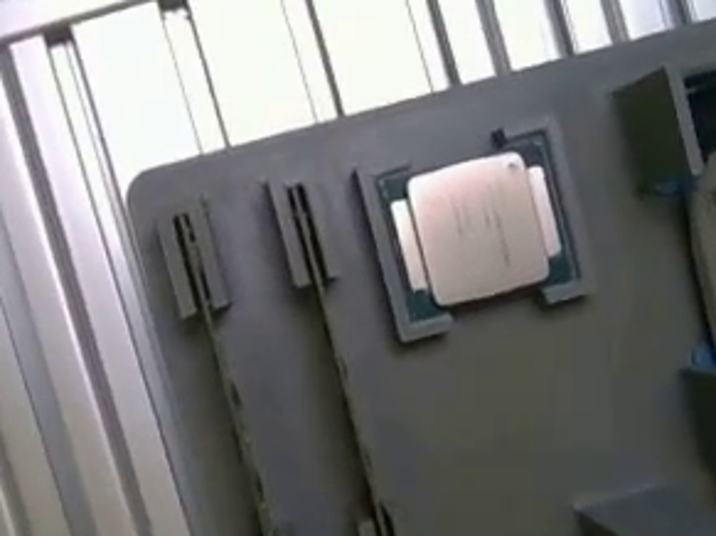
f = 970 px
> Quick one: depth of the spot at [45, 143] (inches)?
12.6 in
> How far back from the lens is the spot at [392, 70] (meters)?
0.334 m
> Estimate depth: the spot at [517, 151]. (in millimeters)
319 mm
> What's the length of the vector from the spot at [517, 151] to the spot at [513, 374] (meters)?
0.072 m
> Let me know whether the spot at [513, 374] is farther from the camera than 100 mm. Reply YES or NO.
YES
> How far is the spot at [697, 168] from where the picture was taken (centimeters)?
29.7 cm
